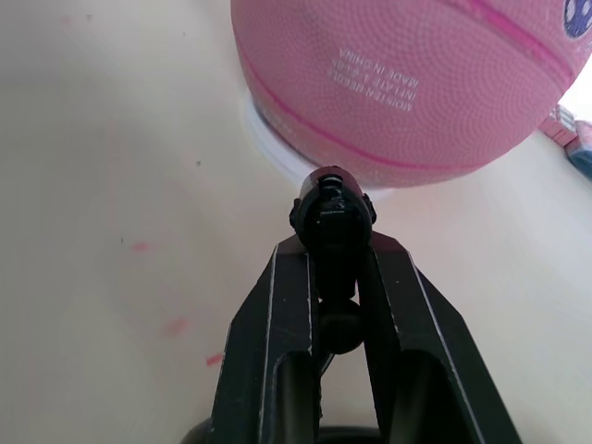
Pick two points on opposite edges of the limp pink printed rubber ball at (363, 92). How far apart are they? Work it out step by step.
Physical size ≈ 13.8 cm
Edge pixels: (252, 92), (562, 92)
Apparent size = 562 - 252 = 310 px
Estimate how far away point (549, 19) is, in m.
0.120
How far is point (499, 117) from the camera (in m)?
0.140
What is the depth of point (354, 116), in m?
0.143
